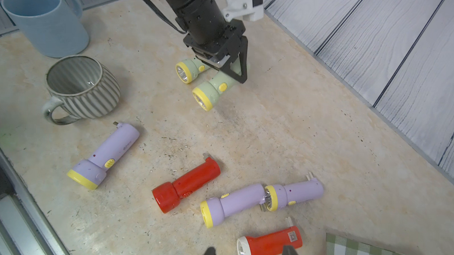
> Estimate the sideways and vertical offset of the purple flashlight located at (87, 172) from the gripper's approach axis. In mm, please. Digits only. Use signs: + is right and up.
-268, -91
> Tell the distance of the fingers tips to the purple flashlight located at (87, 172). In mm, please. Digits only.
341
